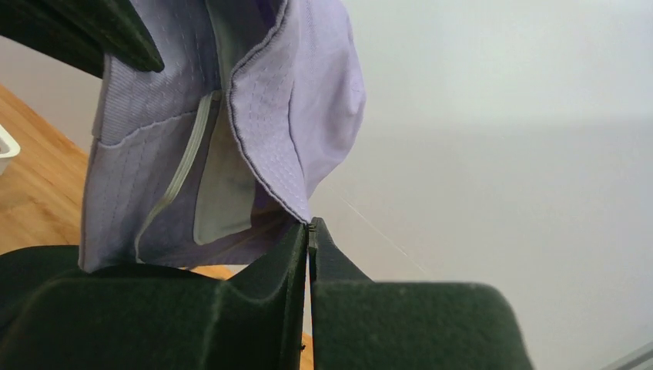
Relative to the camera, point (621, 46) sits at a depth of 40cm.
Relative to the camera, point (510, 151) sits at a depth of 46cm.
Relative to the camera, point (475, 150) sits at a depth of 46cm.
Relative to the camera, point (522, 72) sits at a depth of 43cm.
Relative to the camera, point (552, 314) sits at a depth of 52cm.
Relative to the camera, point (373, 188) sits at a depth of 50cm.
